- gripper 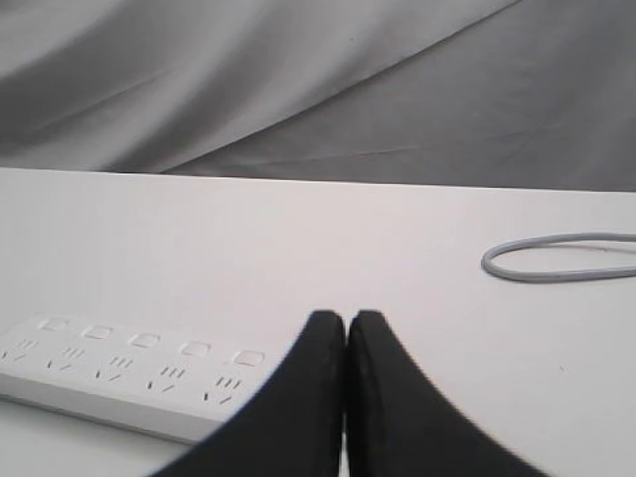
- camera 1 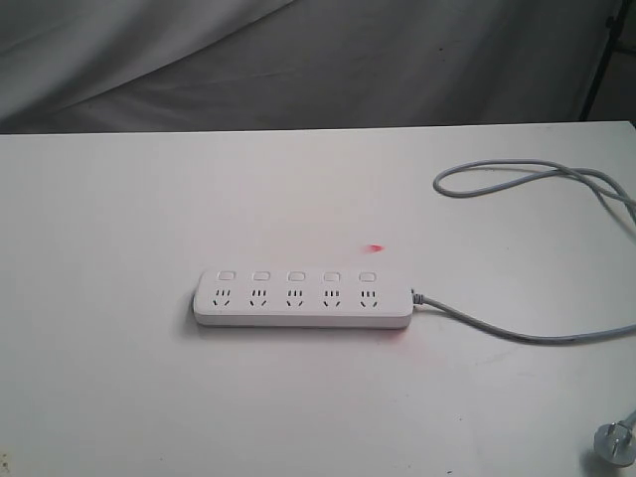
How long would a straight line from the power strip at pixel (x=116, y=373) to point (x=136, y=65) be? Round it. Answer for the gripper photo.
The distance is about 0.94 metres.
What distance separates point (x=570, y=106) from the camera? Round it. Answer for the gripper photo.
The depth is 1.14 metres.
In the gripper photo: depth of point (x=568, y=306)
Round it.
It's 0.49 metres away.
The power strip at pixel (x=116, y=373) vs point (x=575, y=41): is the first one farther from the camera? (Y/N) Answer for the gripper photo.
N.
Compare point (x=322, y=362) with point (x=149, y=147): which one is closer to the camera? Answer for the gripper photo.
Point (x=322, y=362) is nearer the lens.
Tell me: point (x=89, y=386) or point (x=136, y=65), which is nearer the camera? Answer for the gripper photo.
Point (x=89, y=386) is nearer.
